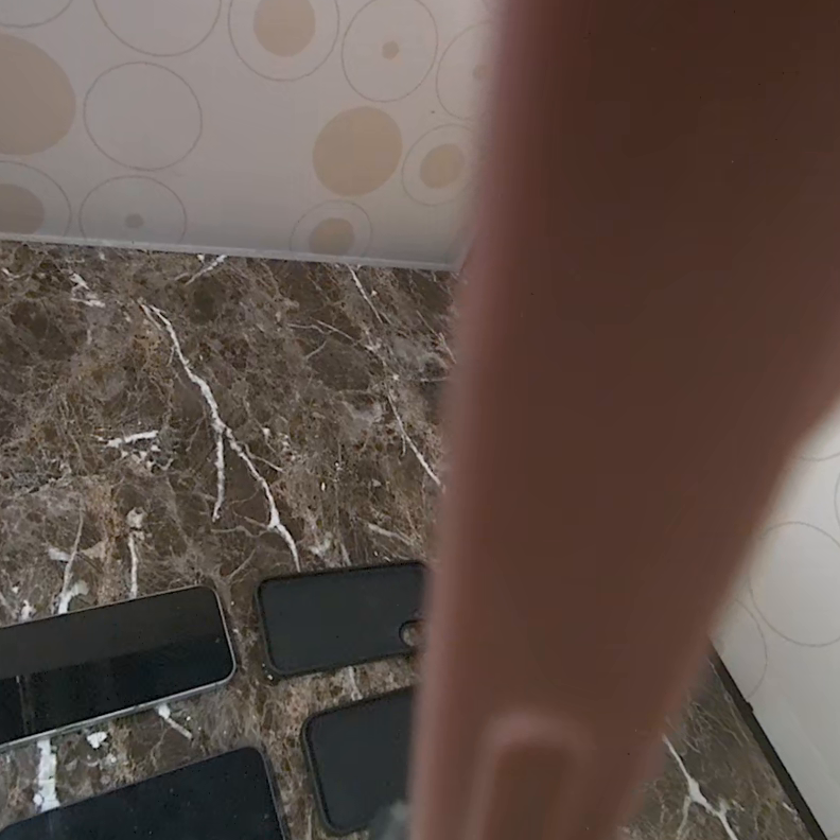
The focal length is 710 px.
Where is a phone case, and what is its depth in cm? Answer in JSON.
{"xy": [336, 614], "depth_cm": 54.0}
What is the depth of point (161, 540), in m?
0.524
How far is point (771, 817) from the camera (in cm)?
59.2
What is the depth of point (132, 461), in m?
0.553
